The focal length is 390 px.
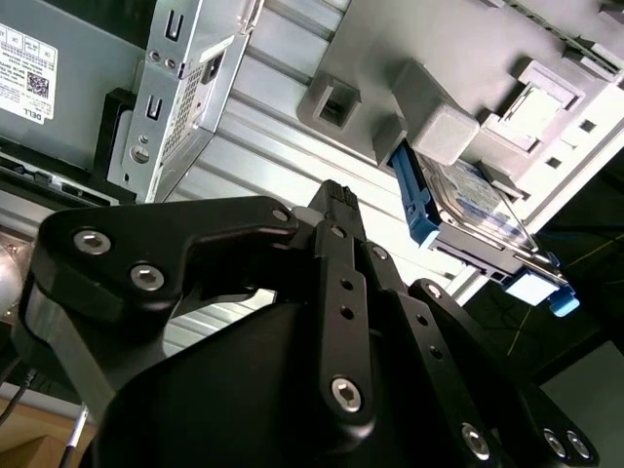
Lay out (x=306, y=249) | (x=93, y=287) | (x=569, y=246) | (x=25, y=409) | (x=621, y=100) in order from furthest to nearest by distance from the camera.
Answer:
(x=569, y=246), (x=25, y=409), (x=621, y=100), (x=306, y=249), (x=93, y=287)

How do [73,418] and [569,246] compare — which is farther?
[569,246]

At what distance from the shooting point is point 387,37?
307mm

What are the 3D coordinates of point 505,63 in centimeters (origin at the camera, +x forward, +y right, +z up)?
(31.1, 15.9, 13.7)

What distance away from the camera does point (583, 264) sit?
1422mm

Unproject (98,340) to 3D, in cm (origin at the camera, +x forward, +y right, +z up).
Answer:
(6.8, -3.8, -1.9)

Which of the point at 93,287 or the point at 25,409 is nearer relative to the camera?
the point at 93,287

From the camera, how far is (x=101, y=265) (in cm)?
7.0

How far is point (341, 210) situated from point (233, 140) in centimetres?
24.9

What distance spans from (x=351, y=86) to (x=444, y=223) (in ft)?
0.539

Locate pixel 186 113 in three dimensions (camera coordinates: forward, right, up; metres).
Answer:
(0.280, -0.090, 0.086)

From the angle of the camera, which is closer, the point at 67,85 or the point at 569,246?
the point at 67,85

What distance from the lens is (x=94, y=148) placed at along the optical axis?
20.6 centimetres

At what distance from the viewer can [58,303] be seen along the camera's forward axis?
71mm

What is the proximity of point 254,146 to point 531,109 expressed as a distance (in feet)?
0.801

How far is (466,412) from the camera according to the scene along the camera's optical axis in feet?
0.235

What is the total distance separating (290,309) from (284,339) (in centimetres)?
1.0

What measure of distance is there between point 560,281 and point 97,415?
0.874ft

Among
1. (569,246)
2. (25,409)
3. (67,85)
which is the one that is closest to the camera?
(67,85)

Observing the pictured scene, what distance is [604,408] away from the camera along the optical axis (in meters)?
1.538

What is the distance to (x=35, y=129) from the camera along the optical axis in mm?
202

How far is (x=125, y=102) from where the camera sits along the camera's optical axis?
0.181 meters

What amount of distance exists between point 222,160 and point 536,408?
343mm
